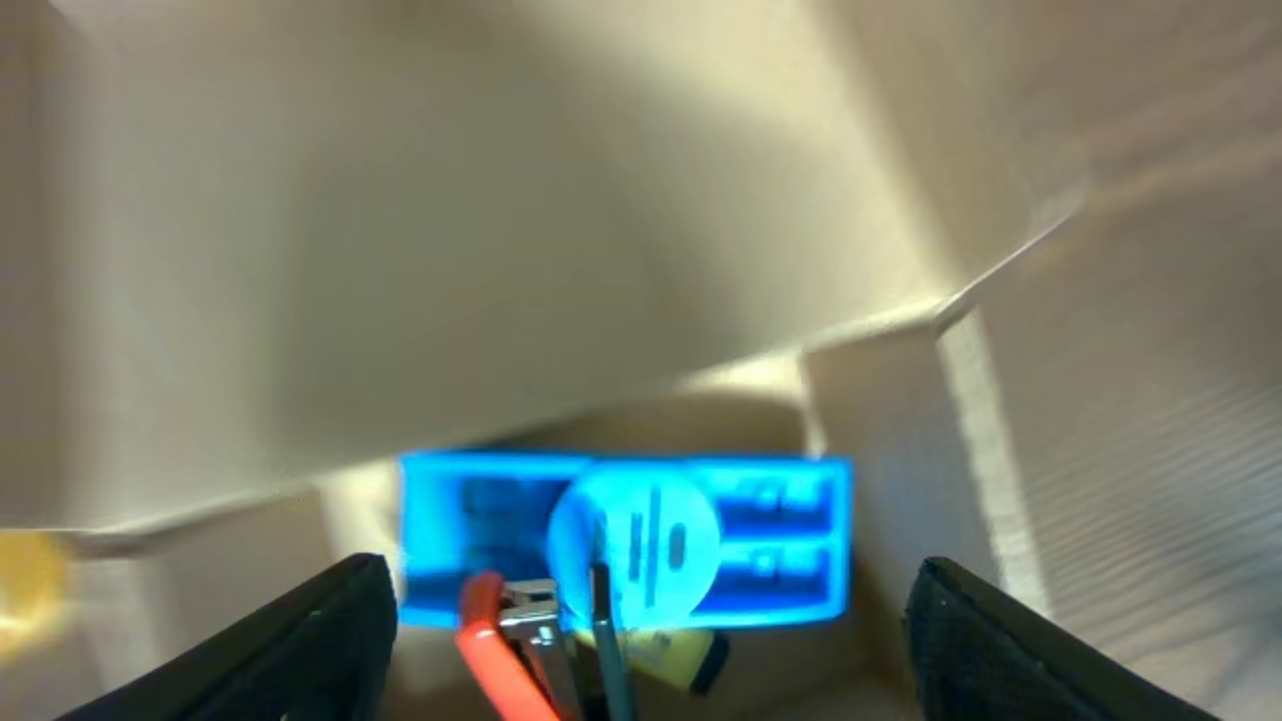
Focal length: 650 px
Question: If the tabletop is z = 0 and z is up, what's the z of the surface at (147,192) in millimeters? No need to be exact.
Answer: About 0 millimeters.

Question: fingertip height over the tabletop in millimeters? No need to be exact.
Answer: About 140 millimeters.

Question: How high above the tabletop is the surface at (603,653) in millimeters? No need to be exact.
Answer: About 53 millimeters.

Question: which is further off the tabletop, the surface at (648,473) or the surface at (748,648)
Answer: The surface at (648,473).

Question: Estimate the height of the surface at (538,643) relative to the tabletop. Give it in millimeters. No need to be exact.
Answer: About 72 millimeters.

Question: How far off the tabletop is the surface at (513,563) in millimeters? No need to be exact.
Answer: About 38 millimeters.

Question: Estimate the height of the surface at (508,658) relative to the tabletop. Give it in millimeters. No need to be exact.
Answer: About 73 millimeters.

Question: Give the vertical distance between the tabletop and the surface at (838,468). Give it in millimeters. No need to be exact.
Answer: About 35 millimeters.

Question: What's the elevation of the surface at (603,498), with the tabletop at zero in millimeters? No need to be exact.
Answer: About 45 millimeters.

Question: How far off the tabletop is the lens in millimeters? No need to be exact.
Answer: About 234 millimeters.

